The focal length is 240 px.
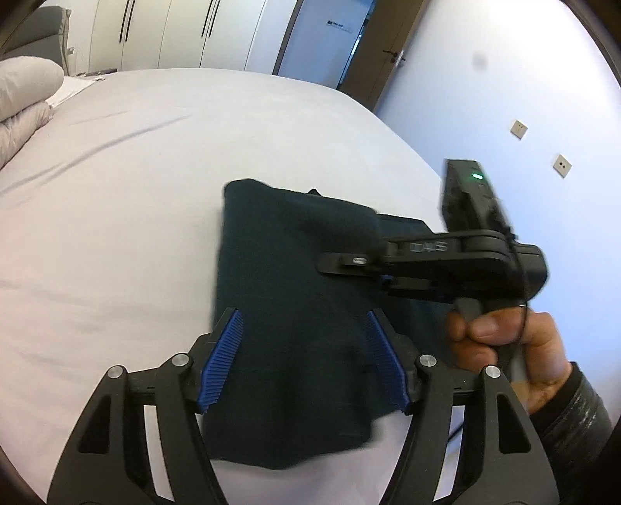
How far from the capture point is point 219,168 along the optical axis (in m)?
0.34

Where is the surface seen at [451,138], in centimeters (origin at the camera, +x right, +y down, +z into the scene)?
(106.8, -84.9, 134.9)

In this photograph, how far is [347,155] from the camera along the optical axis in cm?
49.7

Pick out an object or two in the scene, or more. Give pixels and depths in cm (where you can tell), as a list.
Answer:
- door (380, 51)
- folded grey duvet (23, 101)
- white bed (136, 217): 23.0 cm

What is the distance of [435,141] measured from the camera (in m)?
1.50

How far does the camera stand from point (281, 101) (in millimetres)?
695

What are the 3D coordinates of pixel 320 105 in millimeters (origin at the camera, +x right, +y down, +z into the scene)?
(57, -563, 779)

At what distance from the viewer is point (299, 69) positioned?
246.0 centimetres

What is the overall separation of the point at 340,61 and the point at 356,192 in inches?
133.78

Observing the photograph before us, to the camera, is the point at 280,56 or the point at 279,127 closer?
the point at 279,127

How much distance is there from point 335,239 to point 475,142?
1642mm

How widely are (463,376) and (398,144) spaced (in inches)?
32.34

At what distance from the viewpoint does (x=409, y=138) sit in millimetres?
1762

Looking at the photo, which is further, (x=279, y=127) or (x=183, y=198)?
(x=279, y=127)

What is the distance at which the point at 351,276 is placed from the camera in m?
0.20

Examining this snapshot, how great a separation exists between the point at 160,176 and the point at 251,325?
0.27 m

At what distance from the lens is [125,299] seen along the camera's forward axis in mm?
166

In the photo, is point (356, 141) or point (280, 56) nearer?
point (356, 141)
